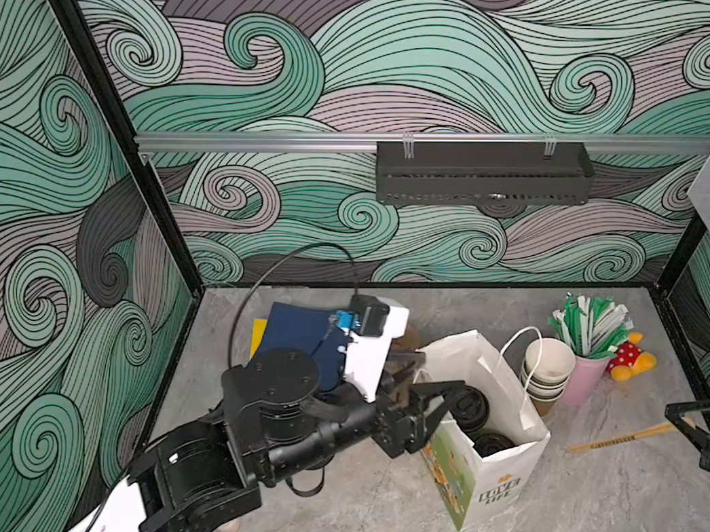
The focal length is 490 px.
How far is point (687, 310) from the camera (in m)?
1.19
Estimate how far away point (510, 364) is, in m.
0.76
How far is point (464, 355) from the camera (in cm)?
83.5
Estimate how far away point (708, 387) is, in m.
1.10
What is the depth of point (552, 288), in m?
1.25
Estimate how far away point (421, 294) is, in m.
1.22
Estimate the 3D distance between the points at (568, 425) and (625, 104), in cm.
62.5
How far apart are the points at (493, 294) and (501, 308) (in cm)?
5.1
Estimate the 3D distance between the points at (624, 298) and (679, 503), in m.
0.51
